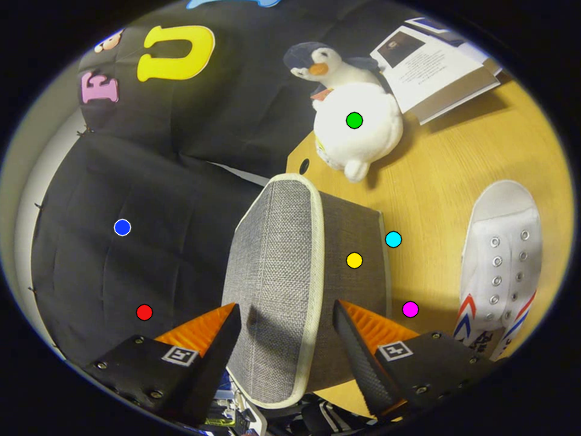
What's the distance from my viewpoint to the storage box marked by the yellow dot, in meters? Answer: 0.199
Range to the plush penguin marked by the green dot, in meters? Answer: 0.228
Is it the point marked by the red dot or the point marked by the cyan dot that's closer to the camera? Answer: point marked by the cyan dot
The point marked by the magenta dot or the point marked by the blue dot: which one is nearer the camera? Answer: point marked by the magenta dot
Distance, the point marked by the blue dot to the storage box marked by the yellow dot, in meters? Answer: 1.059
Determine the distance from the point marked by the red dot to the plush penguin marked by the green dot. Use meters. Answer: 1.089
